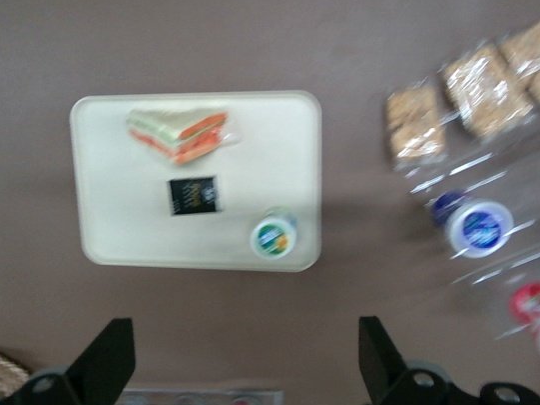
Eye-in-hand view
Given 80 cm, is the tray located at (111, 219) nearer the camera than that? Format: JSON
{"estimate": true}

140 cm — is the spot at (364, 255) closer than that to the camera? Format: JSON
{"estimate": true}

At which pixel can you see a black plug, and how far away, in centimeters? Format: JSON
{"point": null, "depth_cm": null}

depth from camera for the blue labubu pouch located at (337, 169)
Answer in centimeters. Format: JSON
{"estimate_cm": null}

